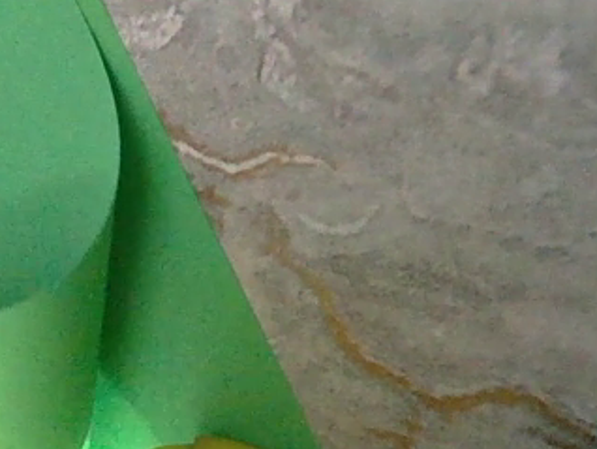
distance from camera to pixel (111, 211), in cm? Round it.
8
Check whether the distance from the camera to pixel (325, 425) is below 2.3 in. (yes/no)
No
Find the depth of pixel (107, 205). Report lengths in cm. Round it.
8
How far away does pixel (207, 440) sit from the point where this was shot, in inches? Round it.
4
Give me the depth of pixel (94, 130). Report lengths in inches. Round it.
3
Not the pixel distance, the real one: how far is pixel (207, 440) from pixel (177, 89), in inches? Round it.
2
